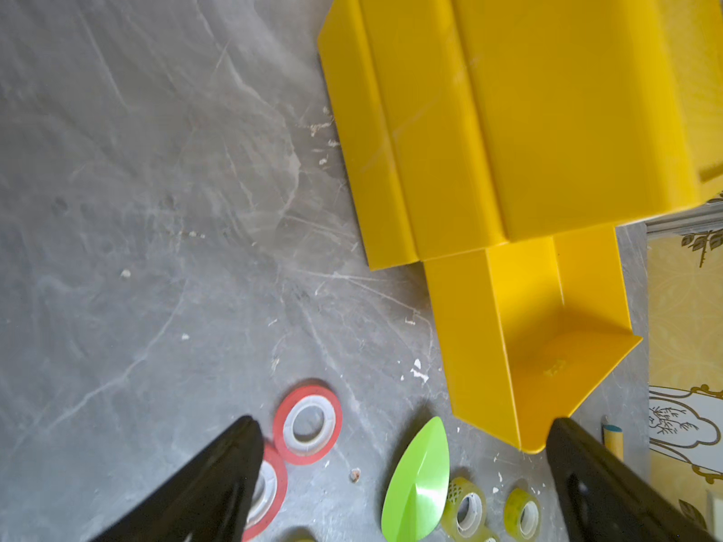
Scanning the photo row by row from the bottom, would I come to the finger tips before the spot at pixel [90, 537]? No.
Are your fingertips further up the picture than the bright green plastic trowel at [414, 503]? Yes.
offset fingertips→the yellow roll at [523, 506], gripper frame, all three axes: That's 13.9 centimeters right, 29.6 centimeters down and 12.5 centimeters forward.
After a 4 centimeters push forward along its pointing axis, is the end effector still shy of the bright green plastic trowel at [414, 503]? yes
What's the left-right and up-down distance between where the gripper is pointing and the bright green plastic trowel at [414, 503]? Shift it 1.4 centimeters right and 22.3 centimeters down.
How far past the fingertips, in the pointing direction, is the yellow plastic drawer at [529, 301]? 17.7 centimeters forward.
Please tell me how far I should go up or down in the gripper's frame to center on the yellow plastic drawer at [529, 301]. The up/down offset of the yellow plastic drawer at [529, 301] from the tool axis, in the end effector's frame, is 7.2 centimeters down.
